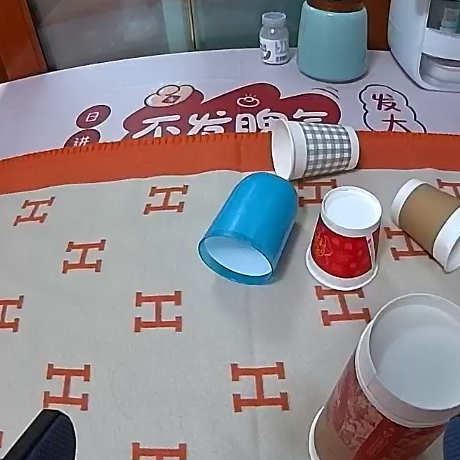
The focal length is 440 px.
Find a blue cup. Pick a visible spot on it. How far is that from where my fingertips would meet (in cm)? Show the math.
Where the fingertips would meet: pixel (253, 405), depth ≈ 13.1 cm
Blue cup: pixel (250, 228), depth ≈ 39.4 cm
Ahead = object depth - fingertip depth = 39.4 - 13.1 = 26.3 cm
Right of the fingertips ≈ -0.3 cm
Down from the fingertips ≈ -9.1 cm
Straight-line distance = sqrt(ahead^2 + right^2 + down^2) = sqrt(26.3^2 + (-0.3)^2 + (-9.1)^2) = 27.8 cm
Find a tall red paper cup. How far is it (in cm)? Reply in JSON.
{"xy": [389, 403], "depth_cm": 19.4}
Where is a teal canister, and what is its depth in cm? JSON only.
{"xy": [332, 36], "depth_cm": 58.2}
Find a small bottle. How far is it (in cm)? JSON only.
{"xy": [275, 39], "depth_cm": 65.3}
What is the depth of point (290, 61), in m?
0.699
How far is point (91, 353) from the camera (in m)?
0.394
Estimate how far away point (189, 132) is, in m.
0.583
